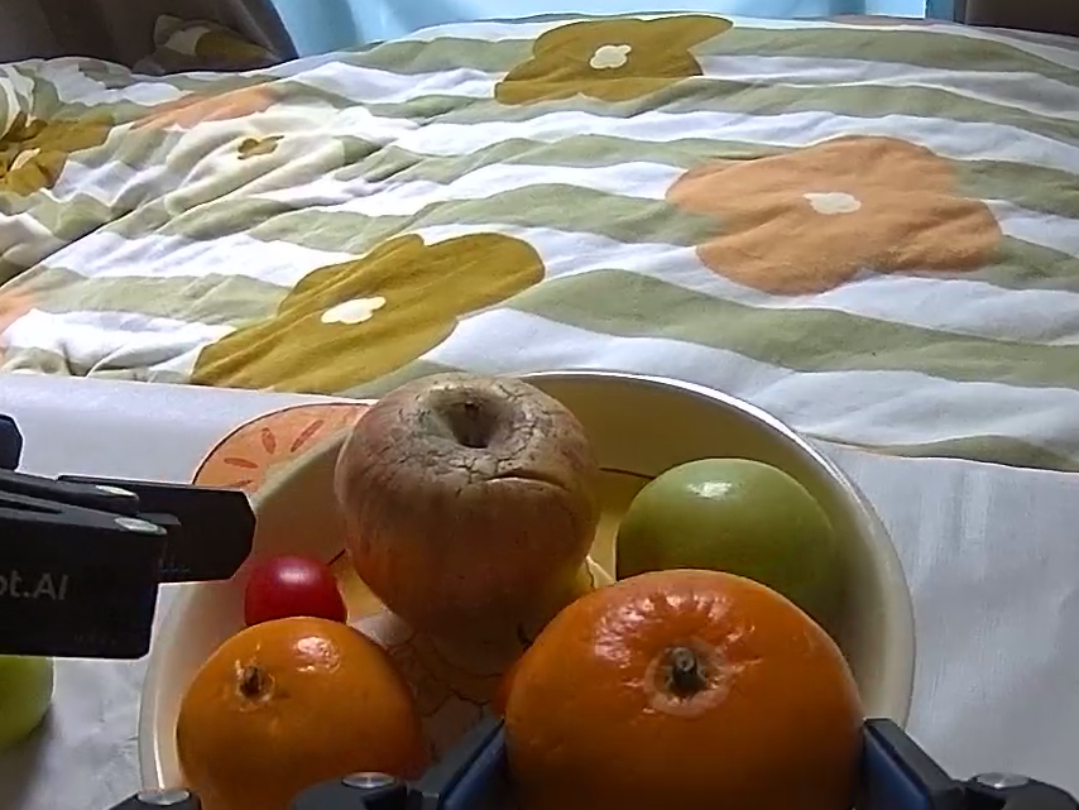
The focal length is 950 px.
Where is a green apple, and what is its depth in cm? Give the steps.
Pixel: (744, 519)
Endpoints: (630, 506), (840, 553)
Apparent span = sqrt((840 - 630)**2 + (553 - 506)**2) = 215 px
Real span ~ 5.3 cm
Depth = focal length * real span / apparent span = 950 * 5.3 / 215 = 23.4 cm
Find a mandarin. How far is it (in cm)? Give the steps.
Pixel: (681, 725)
Endpoints: (508, 759), (859, 727)
Apparent span = sqrt((859 - 508)**2 + (759 - 727)**2) = 352 px
Real span ~ 4.8 cm
Depth = focal length * real span / apparent span = 950 * 4.8 / 352 = 13.0 cm
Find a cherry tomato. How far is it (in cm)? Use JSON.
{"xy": [282, 588], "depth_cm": 25.1}
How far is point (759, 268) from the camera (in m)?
0.72
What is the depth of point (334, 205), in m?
0.93
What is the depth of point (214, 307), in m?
0.81
